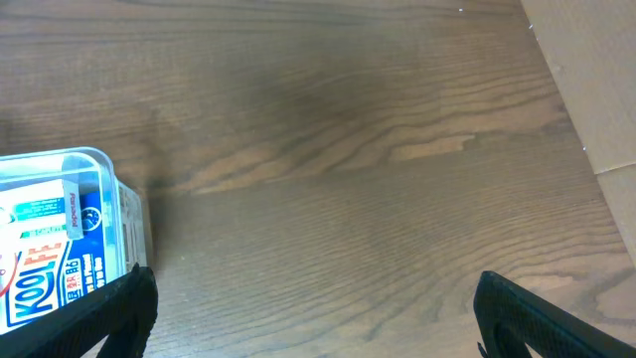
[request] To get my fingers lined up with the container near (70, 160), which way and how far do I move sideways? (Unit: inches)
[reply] 7.6 inches to the left
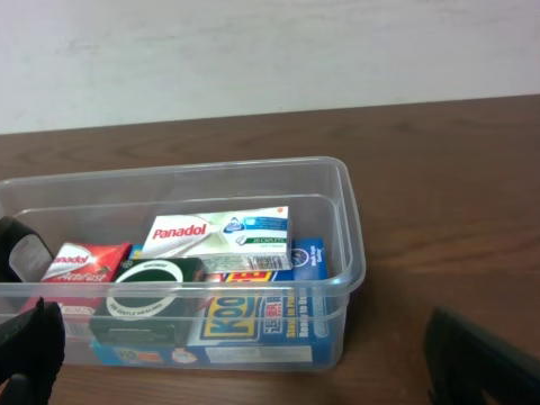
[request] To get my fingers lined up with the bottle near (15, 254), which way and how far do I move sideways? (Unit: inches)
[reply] 7.6 inches to the left
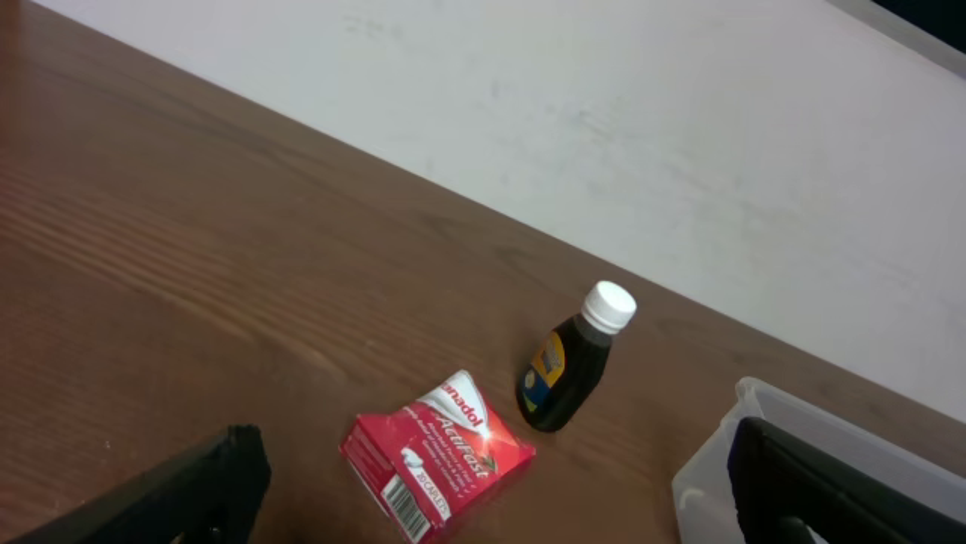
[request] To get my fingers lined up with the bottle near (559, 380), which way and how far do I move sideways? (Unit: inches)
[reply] 1.9 inches to the right
